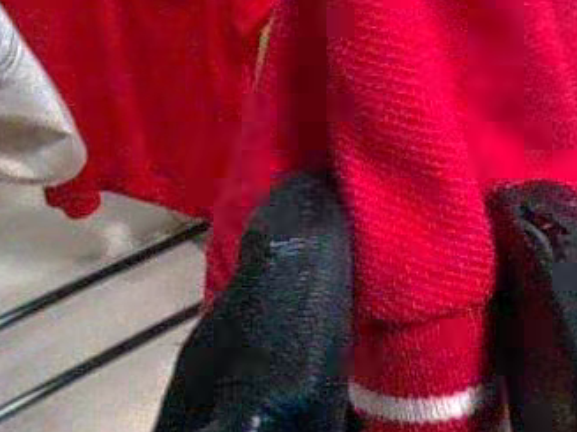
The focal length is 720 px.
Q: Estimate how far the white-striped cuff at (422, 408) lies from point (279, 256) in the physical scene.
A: 2.7 cm
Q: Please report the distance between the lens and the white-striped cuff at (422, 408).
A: 8.3 cm
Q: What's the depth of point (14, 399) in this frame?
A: 97.3 cm
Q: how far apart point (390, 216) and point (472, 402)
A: 2.4 cm
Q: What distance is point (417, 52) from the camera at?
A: 7.6 cm
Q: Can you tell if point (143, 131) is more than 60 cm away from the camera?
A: Yes
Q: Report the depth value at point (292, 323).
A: 6.6 cm
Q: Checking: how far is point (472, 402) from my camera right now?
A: 8.3 cm
